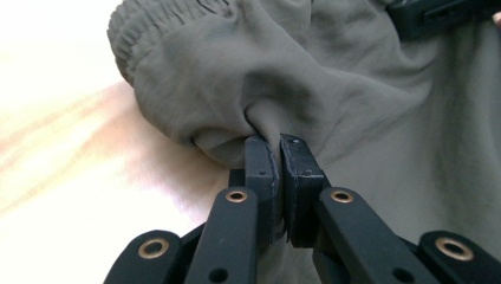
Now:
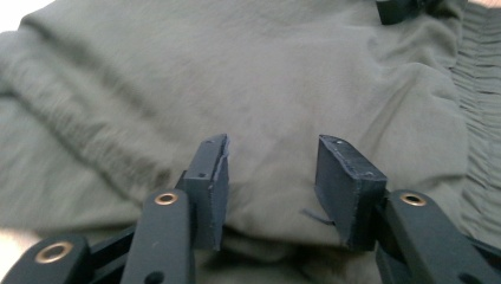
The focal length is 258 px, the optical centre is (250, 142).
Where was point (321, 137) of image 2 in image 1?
moved
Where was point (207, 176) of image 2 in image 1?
moved
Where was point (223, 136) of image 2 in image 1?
moved
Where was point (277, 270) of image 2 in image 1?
out of view
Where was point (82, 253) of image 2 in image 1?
on the gripper
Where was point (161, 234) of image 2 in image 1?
on the gripper
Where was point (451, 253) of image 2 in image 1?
on the gripper
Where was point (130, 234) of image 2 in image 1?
on the gripper
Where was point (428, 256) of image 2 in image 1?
on the gripper
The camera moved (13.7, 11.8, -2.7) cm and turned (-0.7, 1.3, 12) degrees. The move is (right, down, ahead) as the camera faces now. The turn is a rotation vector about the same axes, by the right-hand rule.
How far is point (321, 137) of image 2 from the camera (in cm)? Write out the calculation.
In image 1: it moved, so can't triangulate
Depth: about 9.8 cm
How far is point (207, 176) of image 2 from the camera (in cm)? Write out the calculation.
In image 1: it moved, so can't triangulate
Depth: about 7.4 cm
